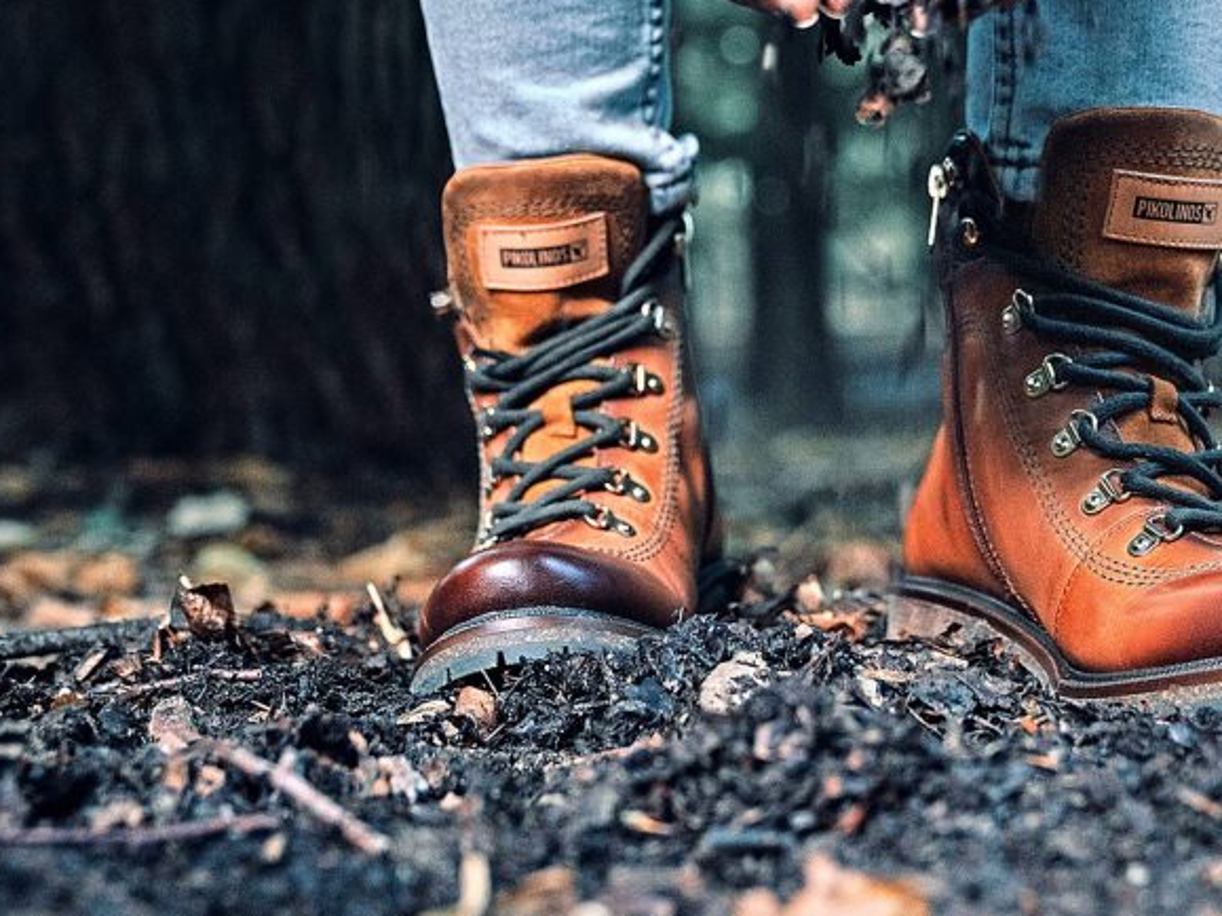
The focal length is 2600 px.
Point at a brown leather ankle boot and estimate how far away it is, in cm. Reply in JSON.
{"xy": [1119, 446], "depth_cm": 91.4}
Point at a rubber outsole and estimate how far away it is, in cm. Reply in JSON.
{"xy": [1178, 684], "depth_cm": 84.6}
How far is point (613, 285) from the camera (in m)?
0.986
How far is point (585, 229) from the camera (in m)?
0.968
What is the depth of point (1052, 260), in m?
0.945
